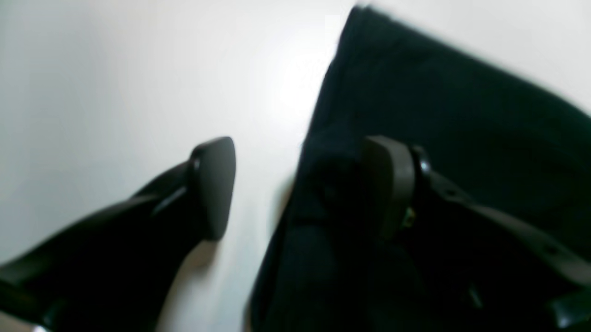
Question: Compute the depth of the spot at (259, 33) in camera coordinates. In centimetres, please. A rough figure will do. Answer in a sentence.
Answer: Looking through the camera, the spot at (259, 33) is about 17 centimetres away.

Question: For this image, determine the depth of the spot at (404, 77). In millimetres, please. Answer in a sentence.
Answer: In camera coordinates, the spot at (404, 77) has a depth of 156 millimetres.

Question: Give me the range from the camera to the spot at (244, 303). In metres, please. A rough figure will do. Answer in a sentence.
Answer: The camera is separated from the spot at (244, 303) by 0.13 metres.

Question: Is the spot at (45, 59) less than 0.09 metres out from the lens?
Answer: no

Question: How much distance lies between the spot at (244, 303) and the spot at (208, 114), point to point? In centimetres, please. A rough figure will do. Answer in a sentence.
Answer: The actual distance between the spot at (244, 303) and the spot at (208, 114) is close to 11 centimetres.

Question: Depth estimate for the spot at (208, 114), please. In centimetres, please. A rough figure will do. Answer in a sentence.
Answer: The camera is separated from the spot at (208, 114) by 15 centimetres.

